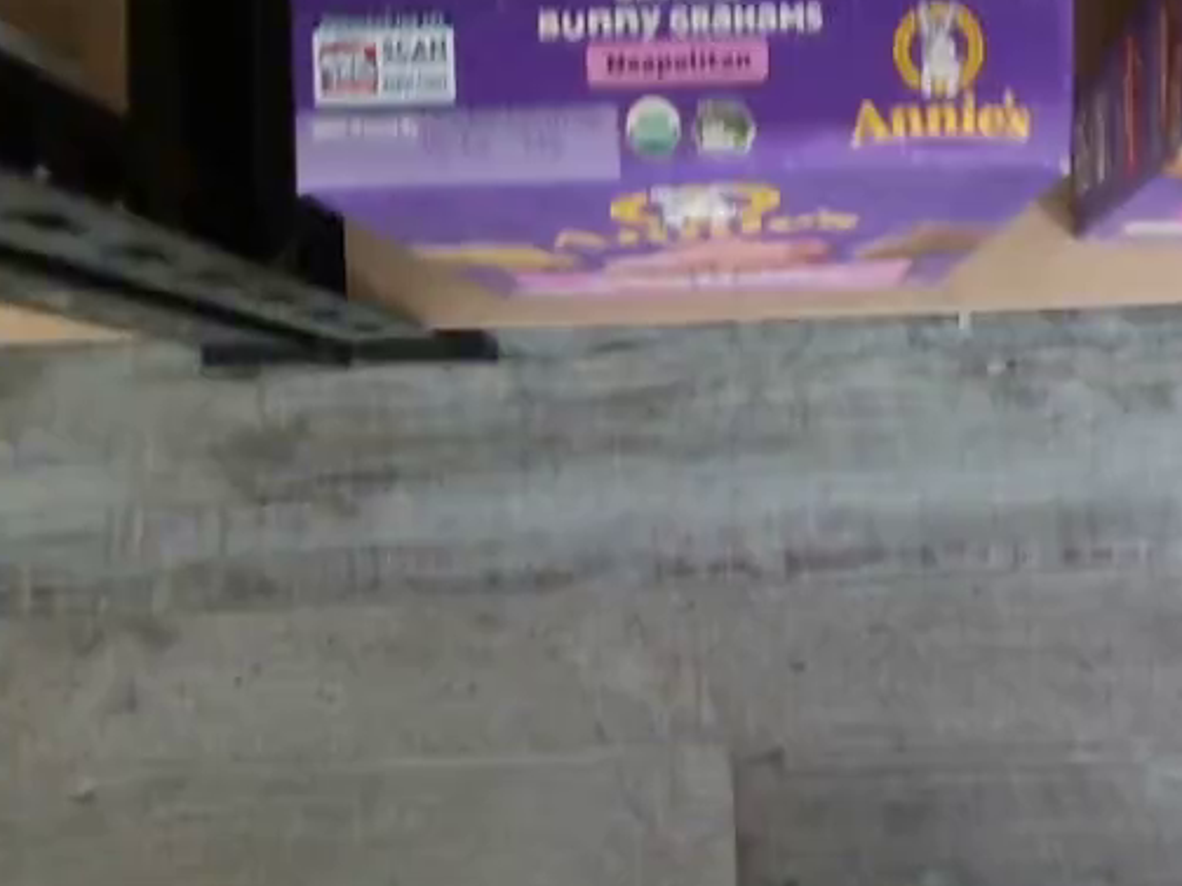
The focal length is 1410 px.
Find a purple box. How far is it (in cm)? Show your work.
Position in the image: (607, 109)
Edge pixels: (300, 112), (1071, 101)
Size in pixels = sqrt((1071 - 300)^2 + (112 - 101)^2) = 771 px
Physical size: about 13.4 cm
Depth = focal length * physical size / size in pixels = 1410 * 13.4 / 771 = 24.5 cm
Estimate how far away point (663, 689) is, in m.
0.515
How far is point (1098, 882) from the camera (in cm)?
50.4
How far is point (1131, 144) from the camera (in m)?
0.369
